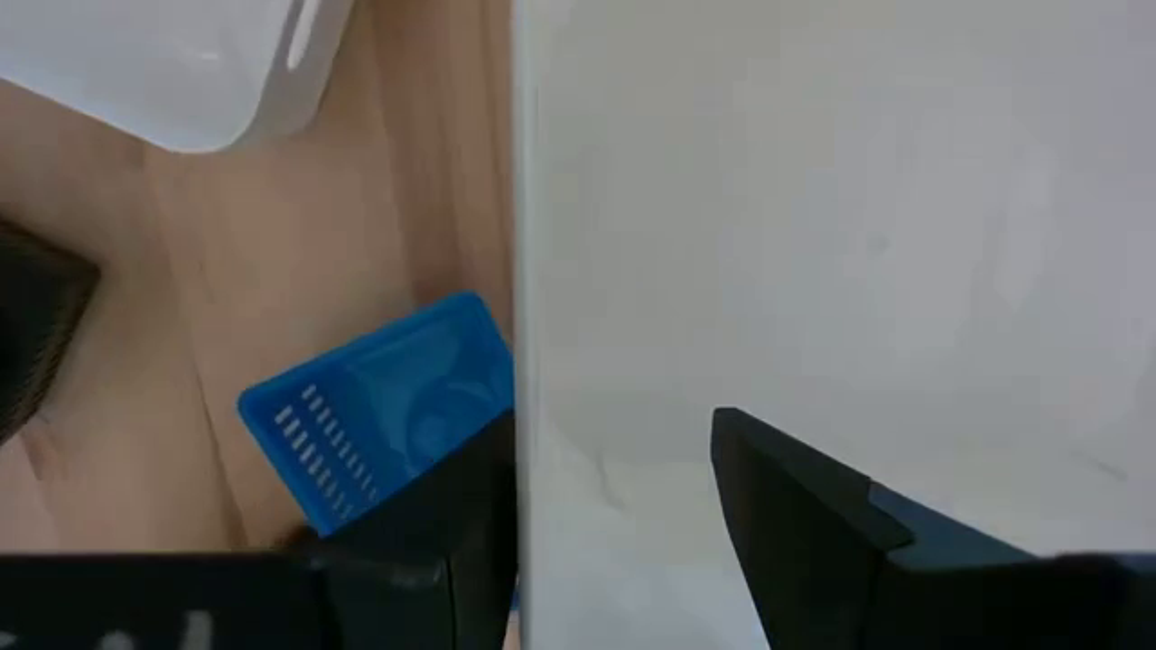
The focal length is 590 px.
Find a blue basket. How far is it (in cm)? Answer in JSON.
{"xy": [363, 416], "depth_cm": 29.8}
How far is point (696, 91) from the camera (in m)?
0.171
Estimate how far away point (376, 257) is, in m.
0.291
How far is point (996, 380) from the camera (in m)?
0.194
